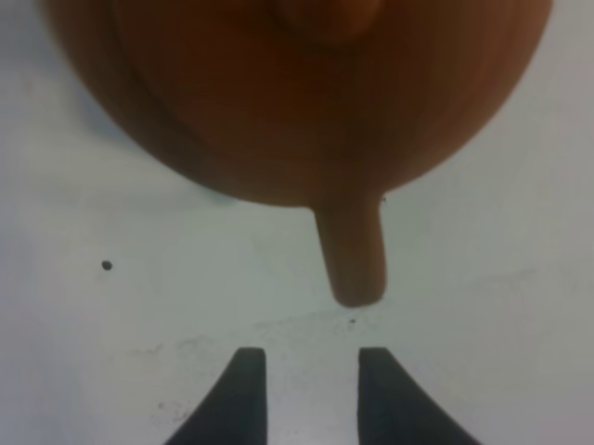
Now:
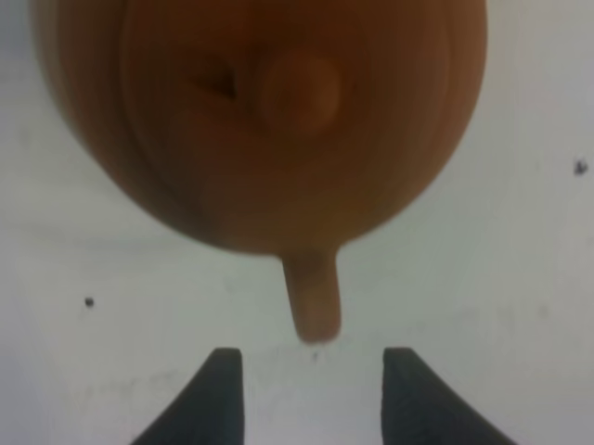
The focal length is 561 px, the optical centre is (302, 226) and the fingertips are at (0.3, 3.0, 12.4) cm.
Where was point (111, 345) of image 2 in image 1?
[132, 311]
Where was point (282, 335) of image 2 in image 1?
[317, 299]
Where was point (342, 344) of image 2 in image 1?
[383, 310]
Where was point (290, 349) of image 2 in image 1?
[324, 316]
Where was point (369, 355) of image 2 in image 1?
[415, 324]
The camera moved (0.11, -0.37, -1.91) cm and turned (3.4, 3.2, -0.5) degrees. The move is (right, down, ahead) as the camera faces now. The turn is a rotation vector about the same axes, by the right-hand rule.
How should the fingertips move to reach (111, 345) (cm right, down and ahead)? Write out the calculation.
Match in image 1: (132, 311)
Lens distortion: small
With the camera's turn undone = (132, 311) rotated by (-3.4, -3.2, 0.5) degrees = (94, 346)
Shift in x = 94 - 111 = -17 px
Pixels from centre = 94 - 302 = -208 px
Depth = (focal length · move right - pixels from centre · move ahead) / shift = (561 · 0.11 - (-208) · (-1.91)) / (-17) = (61.71 - 397.28) / (-17) = -335.57 / (-17) = 19.7 cm
Right of the camera = (x - centre x) · depth / focal length = (111 - 302) · 19.7 / 561 = -6.7 cm
Down from the camera = (y - centre y) · depth / focal length = (345 - 226) · 19.7 / 561 = 4.2 cm
Offset = (right, down, depth) - fingertips = (-6.7, 4.2, 19.7) - (0.3, 3.0, 12.4) = (-7.0, 1.2, 7.3) cm
Would closing now pinch that exact spot? no
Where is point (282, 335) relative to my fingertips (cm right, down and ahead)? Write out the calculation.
Match in image 1: (317, 299)
Lens distortion: small
With the camera's turn undone = (317, 299) rotated by (-3.4, -3.2, 0.5) degrees = (285, 333)
Shift in x = 285 - 282 = 3 px, too small to triangulate
Depth ≈ 20.7 cm
Right of the camera = (x - centre x) · depth / focal length = (282 - 302) · 20.7 / 561 = -0.7 cm
Down from the camera = (y - centre y) · depth / focal length = (335 - 226) · 20.7 / 561 = 4.0 cm
Offset = (right, down, depth) - fingertips = (-0.7, 4.0, 20.7) - (0.3, 3.0, 12.4) = (-1.0, 1.0, 8.3) cm
Would closing now pinch that exact spot? no
